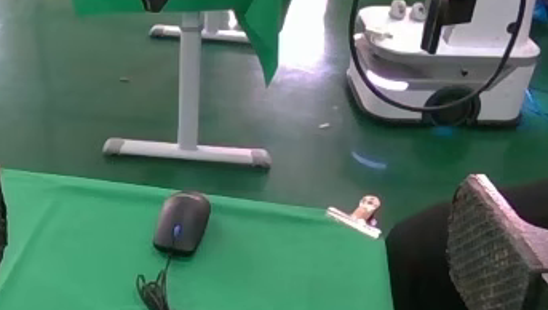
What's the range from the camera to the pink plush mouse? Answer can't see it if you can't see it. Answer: can't see it
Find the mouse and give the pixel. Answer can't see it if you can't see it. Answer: (x=184, y=221)
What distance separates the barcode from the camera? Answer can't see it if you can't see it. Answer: can't see it
